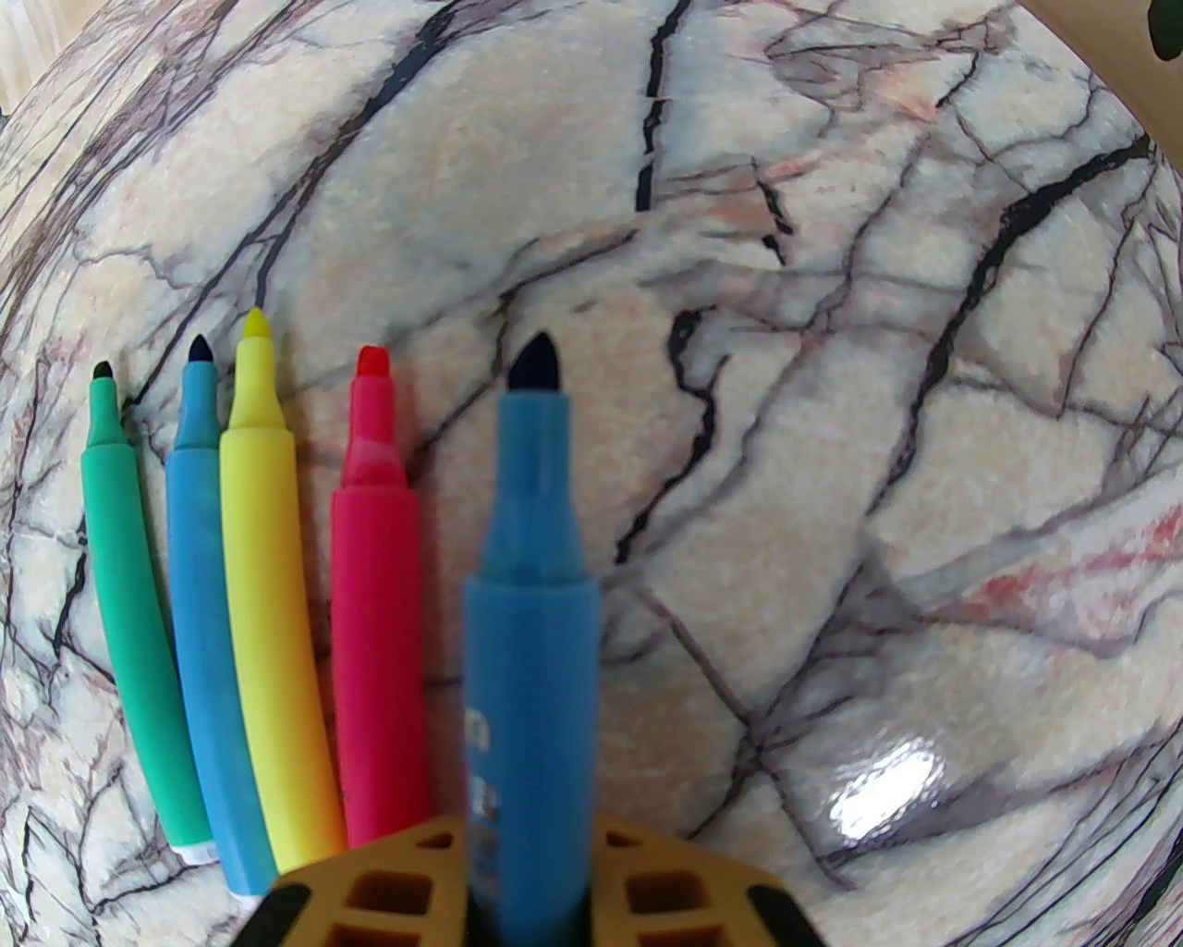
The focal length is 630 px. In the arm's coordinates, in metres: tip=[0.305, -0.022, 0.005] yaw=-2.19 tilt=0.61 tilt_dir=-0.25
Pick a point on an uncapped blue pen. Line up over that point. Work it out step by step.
Uncapped blue pen: at (531, 600)
Going straight down, the gripper lands at: (547, 787)
Error right in the image ≈ 0.007 m (as if seen from straight overhead; perspective puts the point's pixel left of the landing spot)
Error up in the image ≈ 0.035 m
Image right, in the arm's axes = (cos(yaw), sin(yaw)) = (cos(-2.19), sin(-2.19)) = (-0.580, -0.814)
Image up, in the arm's axes = (-sin(yaw), cos(yaw)) = (0.814, -0.580)
Move = error right × image right + error up × image up = 0.007 × (-0.580, -0.814) + 0.035 × (0.814, -0.580) = (0.024, -0.026) m
Target = tip + move = (0.305, -0.022) + (0.024, -0.026) = (0.329, -0.048) m
Length of the move = √(0.024² + (-0.026)²) = 0.035 m
Lined up before moving (within 0.02 m)? 0.035 ≥ 0.02, so no
